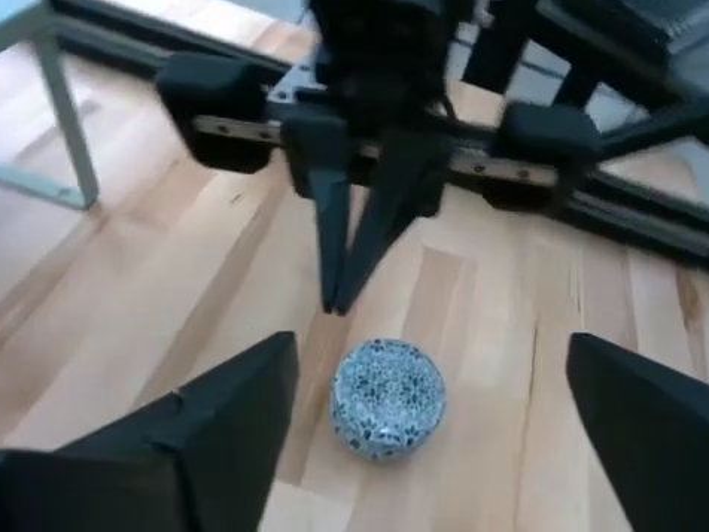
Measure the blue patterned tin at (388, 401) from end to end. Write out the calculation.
Physical size: about 6.5 cm
Opposite edges: (388, 339), (388, 458)
Size in the image = 458 - 339 = 119 px
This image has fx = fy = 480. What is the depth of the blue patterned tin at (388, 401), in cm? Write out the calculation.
Depth = focal length * physical size / size in the image = 480 * 6.5 / 119 = 26.2 cm
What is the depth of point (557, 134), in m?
0.203
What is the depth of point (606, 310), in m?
0.391
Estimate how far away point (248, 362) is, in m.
0.086
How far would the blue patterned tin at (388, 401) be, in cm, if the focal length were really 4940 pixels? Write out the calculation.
Depth = focal length * physical size / size in the image = 4940 * 6.5 / 119 = 269.8 cm
